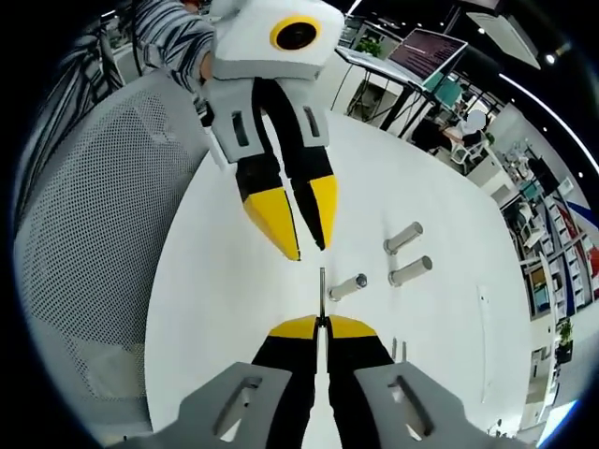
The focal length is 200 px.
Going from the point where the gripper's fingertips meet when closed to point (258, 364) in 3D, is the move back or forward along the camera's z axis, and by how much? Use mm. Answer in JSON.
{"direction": "back", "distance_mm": 67}

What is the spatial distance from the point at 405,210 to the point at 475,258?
25.9cm

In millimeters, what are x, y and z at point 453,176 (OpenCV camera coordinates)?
(497, -184, 550)

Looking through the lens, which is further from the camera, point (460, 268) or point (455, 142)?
point (455, 142)

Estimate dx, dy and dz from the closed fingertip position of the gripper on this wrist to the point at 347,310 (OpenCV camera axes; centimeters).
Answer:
(3.8, 3.3, 9.0)

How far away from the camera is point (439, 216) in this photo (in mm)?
379

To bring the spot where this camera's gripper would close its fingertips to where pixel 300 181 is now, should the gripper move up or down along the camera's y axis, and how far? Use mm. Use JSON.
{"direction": "up", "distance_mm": 92}

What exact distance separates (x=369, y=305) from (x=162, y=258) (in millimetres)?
252

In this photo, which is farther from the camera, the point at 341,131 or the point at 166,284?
the point at 341,131

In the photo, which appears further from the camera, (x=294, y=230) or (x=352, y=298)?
(x=352, y=298)

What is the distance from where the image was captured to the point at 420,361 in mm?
203

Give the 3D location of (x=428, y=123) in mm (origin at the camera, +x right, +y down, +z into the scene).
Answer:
(1309, -1188, 1717)

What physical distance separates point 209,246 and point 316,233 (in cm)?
13.9

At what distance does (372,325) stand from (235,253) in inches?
7.23

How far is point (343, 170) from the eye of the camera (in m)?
0.34

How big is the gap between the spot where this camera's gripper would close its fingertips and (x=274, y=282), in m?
0.09

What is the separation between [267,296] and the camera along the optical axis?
197mm

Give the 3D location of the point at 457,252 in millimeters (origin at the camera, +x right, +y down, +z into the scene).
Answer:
(316, 51, 345)

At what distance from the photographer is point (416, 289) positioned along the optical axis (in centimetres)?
26.2

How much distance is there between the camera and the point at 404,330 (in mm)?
222

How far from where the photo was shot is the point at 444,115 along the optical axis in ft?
6.07

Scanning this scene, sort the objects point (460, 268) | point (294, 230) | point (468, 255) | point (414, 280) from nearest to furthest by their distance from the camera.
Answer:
1. point (294, 230)
2. point (414, 280)
3. point (460, 268)
4. point (468, 255)

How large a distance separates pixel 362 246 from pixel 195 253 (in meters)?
0.21

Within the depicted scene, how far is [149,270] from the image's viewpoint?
0.593 ft

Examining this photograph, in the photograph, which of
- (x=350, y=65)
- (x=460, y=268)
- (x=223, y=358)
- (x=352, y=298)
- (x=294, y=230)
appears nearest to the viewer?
(x=294, y=230)

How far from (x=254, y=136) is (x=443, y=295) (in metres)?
0.35

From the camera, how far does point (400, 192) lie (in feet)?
1.20
